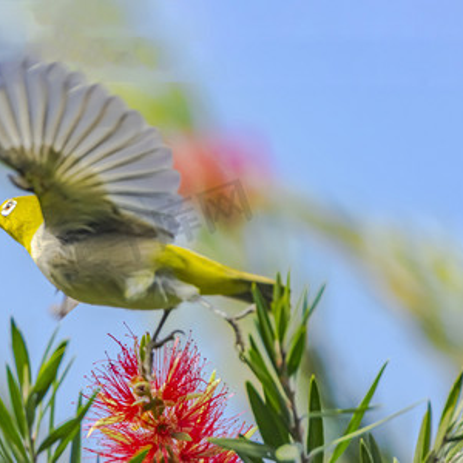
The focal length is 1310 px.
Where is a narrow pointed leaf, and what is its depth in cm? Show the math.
Position in the image: (448, 411)
Opposite edges: (435, 448), (462, 372)
Apparent size = √((462 - 435)² + (448 - 372)²) = 81 px
Real size ≈ 2.8 cm
Distance = focal length · real size / apparent size = 1310 · 2.8 / 81 = 45.3 cm
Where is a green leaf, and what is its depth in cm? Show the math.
Position in the image: (267, 381)
Opposite edges: (250, 338), (287, 419)
Apparent size = √((287 - 250)² + (419 - 338)²) = 89 px
Real size ≈ 3.0 cm
Distance = focal length · real size / apparent size = 1310 · 3.0 / 89 = 44.2 cm
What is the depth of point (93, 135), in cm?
56.3
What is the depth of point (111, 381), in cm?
54.7
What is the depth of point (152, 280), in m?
0.586
